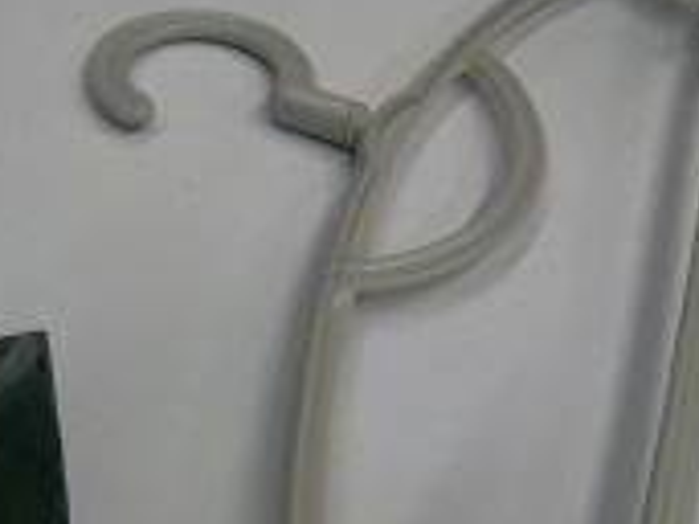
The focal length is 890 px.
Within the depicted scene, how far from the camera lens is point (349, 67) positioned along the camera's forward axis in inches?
11.56

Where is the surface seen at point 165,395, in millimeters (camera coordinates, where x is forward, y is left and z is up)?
(201, 41, -30)

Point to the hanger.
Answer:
(312, 411)

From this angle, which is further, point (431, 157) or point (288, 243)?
point (431, 157)

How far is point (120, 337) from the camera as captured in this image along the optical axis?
209mm

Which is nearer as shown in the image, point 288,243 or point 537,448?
point 537,448

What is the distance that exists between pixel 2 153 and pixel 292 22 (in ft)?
0.358

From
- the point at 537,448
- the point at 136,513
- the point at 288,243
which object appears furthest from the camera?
the point at 288,243

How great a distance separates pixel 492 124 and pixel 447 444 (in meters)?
0.122

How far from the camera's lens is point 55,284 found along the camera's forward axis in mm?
217

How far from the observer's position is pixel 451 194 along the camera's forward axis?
0.853 feet

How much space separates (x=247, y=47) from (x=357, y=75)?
36 mm

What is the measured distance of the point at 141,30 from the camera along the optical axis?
0.287m

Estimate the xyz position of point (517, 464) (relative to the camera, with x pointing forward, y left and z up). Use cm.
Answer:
(20.1, -3.9, -4.7)

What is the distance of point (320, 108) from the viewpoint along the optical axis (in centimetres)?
26.6

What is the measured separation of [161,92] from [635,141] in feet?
0.501

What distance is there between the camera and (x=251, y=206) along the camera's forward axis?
24.4cm

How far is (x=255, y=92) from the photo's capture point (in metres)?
0.277
